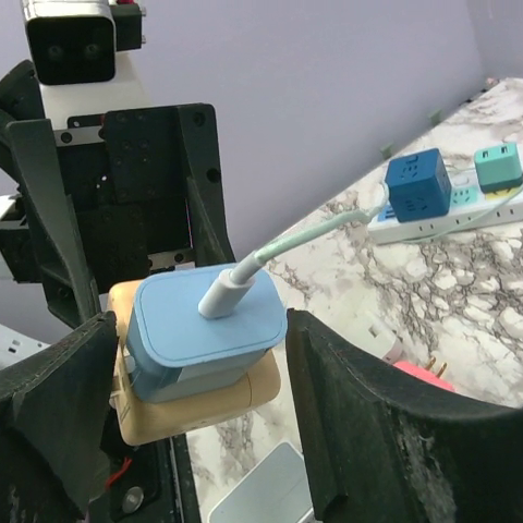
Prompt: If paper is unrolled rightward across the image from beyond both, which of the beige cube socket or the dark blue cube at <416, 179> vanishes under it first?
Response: The beige cube socket.

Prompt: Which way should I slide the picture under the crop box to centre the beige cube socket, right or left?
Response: Right.

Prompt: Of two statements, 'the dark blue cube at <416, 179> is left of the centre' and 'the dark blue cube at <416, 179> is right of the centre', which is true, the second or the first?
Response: The second.

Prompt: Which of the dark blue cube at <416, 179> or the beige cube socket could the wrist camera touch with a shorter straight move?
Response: The beige cube socket.

